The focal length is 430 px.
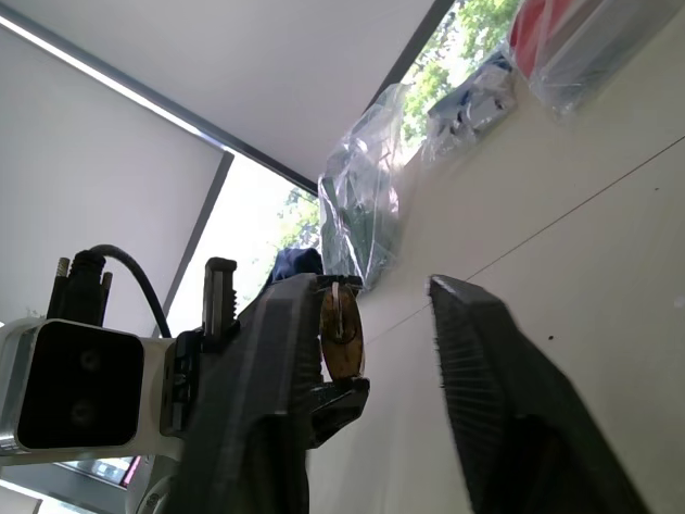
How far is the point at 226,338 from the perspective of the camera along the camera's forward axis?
0.597ft

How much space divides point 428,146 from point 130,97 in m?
0.697

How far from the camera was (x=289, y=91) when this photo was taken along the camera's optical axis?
2.724 feet

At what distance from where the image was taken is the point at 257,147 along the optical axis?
3.088 ft

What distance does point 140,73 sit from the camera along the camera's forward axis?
2.833 ft

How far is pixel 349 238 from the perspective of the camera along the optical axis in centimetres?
60.1

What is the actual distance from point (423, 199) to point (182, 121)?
623 mm

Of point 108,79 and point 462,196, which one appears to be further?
point 108,79

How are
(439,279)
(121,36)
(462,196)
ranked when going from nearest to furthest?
(439,279) → (462,196) → (121,36)

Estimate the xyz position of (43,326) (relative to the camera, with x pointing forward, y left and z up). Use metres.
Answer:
(0.147, 0.105, -0.024)

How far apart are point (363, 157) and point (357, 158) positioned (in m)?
0.011

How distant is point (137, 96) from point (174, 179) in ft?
0.681

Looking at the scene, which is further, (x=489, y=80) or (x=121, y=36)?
(x=121, y=36)

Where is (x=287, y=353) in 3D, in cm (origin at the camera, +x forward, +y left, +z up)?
(6.6, 0.9, -1.5)

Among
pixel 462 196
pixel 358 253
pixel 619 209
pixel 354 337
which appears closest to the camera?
pixel 354 337

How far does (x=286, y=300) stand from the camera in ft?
0.262

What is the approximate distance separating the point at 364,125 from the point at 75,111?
697mm

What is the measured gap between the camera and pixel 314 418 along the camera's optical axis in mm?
176

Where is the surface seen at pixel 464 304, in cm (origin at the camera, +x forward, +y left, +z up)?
(7.9, -2.3, -0.9)

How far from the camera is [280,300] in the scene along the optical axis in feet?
0.262

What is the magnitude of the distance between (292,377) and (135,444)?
0.132m

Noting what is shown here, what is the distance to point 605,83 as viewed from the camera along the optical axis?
0.999 ft
